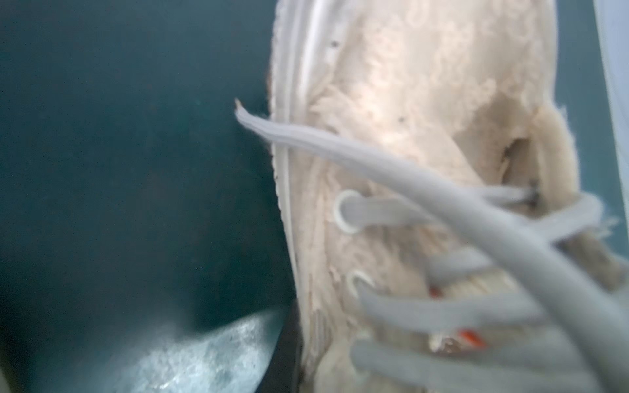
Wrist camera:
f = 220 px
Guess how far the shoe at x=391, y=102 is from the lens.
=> 2.4 inches
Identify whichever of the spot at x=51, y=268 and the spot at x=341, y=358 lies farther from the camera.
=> the spot at x=51, y=268
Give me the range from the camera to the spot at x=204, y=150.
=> 4.3 inches
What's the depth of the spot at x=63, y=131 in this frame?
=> 3.5 inches
